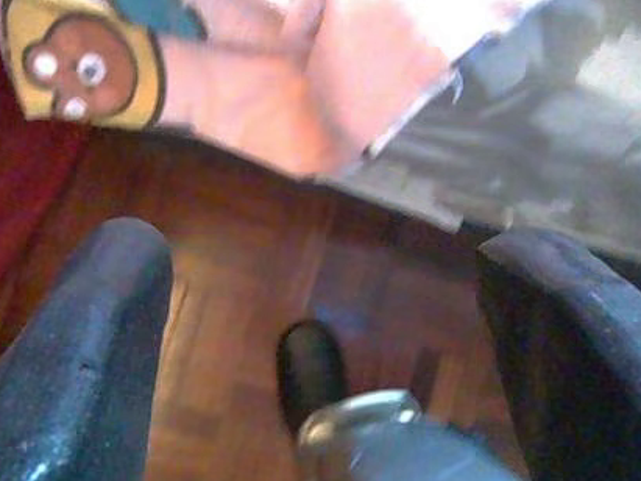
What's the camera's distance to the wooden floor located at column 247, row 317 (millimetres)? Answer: 662 mm
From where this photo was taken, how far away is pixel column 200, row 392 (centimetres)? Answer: 65.8 cm
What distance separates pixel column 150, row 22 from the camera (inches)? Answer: 10.2 in
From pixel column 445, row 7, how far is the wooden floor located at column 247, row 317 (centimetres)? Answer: 50.1 cm
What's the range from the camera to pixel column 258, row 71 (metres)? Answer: 0.260 m
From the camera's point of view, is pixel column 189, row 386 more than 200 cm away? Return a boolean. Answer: false
